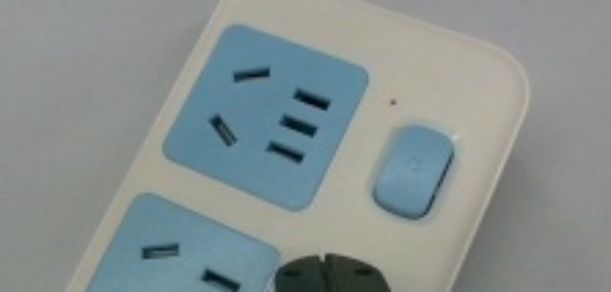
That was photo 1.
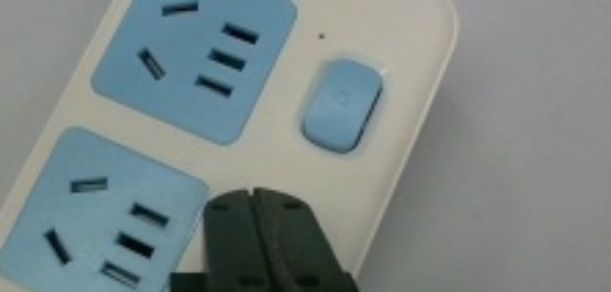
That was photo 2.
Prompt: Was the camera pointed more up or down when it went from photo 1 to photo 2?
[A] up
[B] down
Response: [B]

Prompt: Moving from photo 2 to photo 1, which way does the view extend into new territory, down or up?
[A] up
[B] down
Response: [A]

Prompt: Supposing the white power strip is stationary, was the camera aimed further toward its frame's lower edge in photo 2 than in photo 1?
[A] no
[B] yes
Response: [B]

